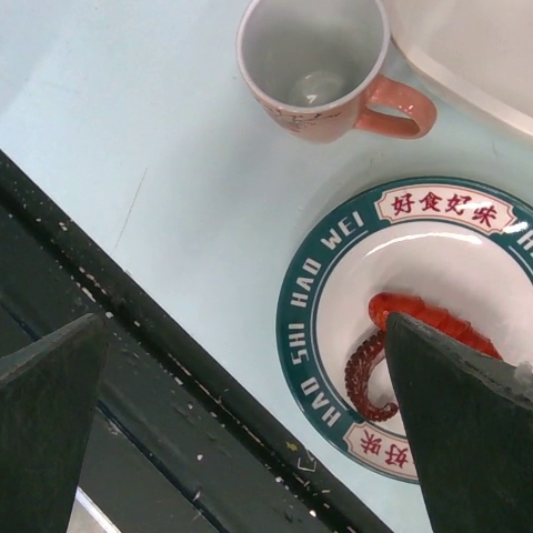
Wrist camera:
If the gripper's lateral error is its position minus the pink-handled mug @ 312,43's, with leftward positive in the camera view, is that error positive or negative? Positive.
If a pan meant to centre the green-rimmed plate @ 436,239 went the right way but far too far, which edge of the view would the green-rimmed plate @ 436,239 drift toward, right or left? Left.
